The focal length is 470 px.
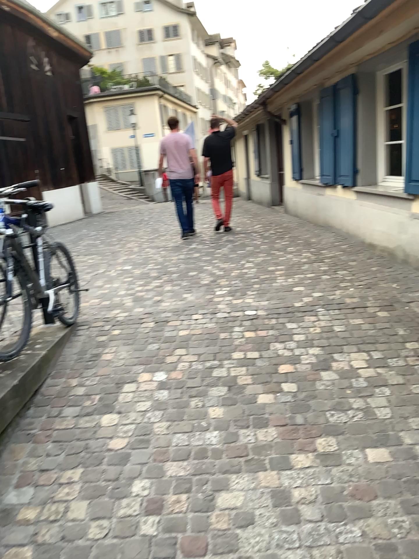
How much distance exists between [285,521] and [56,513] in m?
0.90

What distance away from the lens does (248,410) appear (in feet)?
7.89

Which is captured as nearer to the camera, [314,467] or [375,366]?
[314,467]

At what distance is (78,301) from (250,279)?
1772 millimetres

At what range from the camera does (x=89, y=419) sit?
2451 mm

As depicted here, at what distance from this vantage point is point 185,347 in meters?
3.16

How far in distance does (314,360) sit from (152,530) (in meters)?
1.47

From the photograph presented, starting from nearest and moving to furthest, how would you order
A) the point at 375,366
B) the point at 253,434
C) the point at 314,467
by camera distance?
1. the point at 314,467
2. the point at 253,434
3. the point at 375,366

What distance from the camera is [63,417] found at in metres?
2.49

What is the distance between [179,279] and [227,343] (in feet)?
5.54

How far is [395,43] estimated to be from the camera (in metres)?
4.20

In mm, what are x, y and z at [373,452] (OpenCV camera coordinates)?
(708, 756, 2025)

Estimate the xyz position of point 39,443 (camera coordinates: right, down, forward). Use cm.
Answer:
(-84, 81, 230)

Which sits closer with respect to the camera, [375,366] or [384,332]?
[375,366]

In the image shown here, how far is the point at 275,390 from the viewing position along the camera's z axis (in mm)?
2561

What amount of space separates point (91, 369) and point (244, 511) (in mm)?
1527

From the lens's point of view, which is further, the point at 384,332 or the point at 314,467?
the point at 384,332

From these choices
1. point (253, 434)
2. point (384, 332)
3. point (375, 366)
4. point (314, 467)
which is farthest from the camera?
point (384, 332)

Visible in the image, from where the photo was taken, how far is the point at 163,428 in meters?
2.33

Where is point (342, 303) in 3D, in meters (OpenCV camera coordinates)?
(1.05, 0.20, 3.69)

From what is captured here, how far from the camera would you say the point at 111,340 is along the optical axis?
339cm

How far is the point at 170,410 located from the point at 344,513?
3.40ft

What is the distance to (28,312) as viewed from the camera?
265 cm
